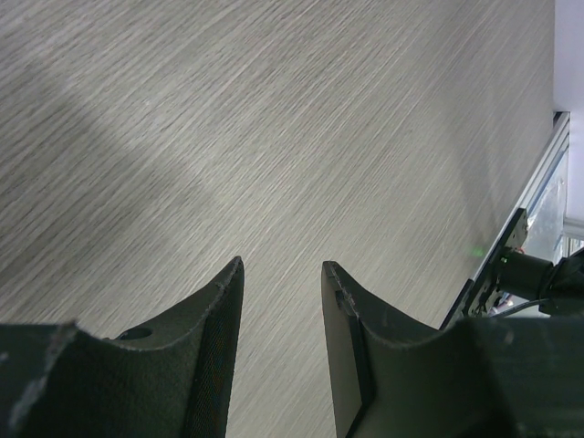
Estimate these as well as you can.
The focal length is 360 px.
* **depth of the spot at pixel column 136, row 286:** 7.0 inches
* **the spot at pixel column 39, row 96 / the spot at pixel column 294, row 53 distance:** 5.2 inches
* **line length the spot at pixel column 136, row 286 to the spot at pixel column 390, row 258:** 9.1 inches
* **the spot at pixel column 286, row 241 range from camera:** 9.5 inches
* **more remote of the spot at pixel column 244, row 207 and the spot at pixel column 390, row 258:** the spot at pixel column 390, row 258
